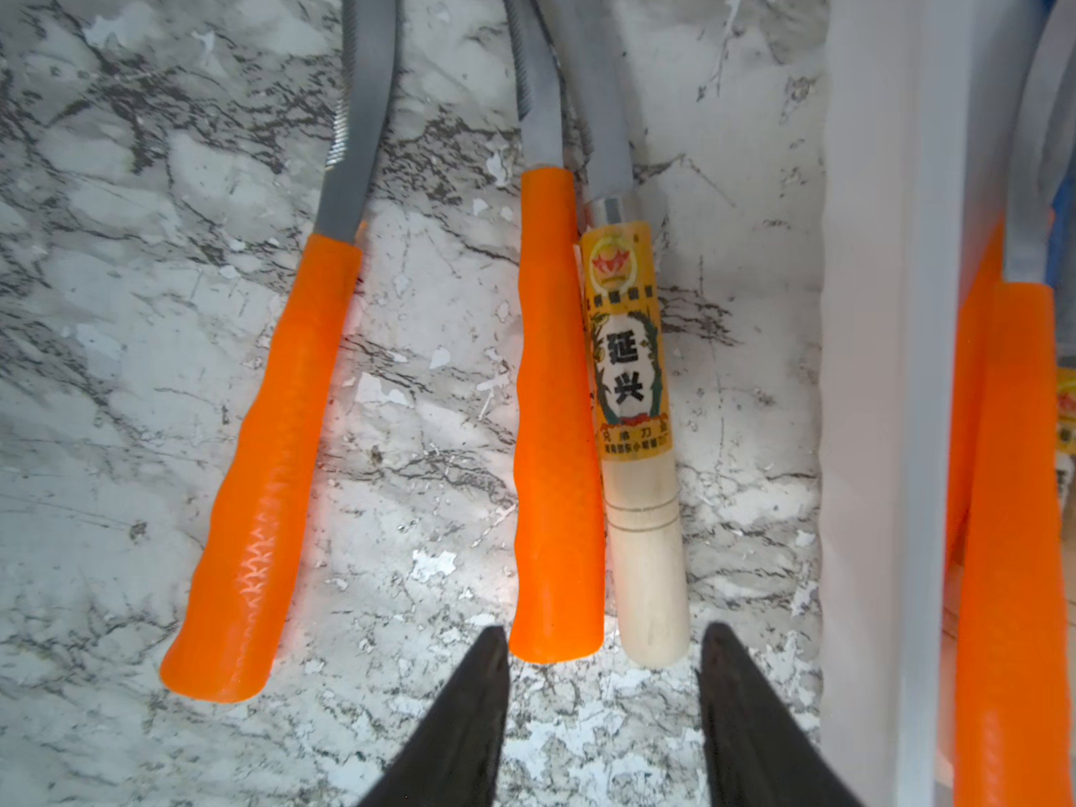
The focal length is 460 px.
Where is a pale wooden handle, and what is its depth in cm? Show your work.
Pixel: (642, 512)
Edges: (638, 460), (657, 667)
Size in pixels = √((657 - 638)² + (667 - 460)²) = 208 px
True size ≈ 6.7 cm
Depth = focal length · true size / size in pixels = 460 · 6.7 / 208 = 14.8 cm
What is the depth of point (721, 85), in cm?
14.3
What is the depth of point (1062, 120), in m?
0.136
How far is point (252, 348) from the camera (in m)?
0.151
